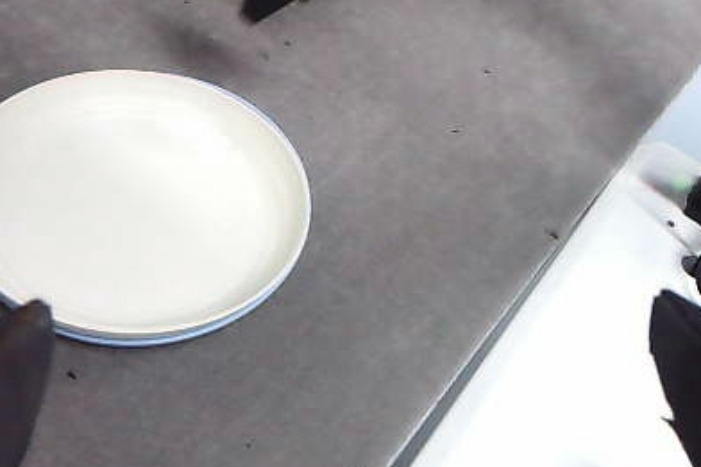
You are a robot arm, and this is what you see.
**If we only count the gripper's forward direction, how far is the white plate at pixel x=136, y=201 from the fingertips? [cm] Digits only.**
35.1

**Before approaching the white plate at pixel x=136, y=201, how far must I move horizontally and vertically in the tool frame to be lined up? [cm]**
13.7 to the left and 15.2 down

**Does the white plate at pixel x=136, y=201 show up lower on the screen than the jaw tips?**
no

